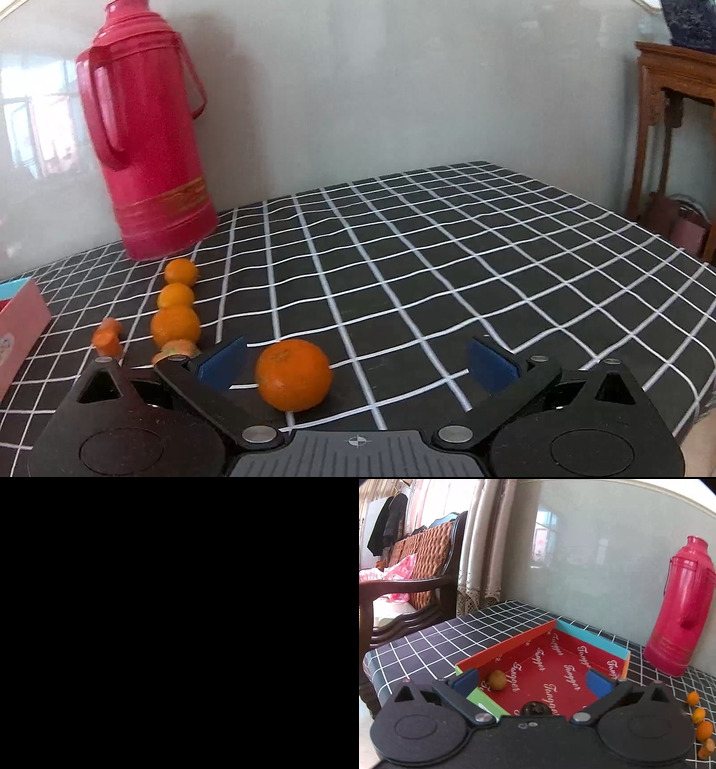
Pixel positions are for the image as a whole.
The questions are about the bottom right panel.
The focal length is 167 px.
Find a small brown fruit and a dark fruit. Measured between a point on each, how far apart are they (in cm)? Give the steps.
Small brown fruit: pixel (497, 680), depth: about 20.7 cm
Dark fruit: pixel (536, 708), depth: about 17.8 cm
Gap in the image plane: about 5.6 cm
Depth gap = 20.7 - 17.8 = 2.9 cm
Straight-line distance = sqrt(gap in the image plane^2 + depth gap^2) = sqrt(5.6^2 + 2.9^2) = 6.3 cm
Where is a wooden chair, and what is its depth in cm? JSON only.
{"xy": [416, 568], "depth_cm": 73.4}
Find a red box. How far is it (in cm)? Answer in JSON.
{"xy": [591, 635], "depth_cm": 30.4}
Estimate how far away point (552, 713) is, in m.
0.195
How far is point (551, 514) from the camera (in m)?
0.488
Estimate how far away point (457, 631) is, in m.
0.342
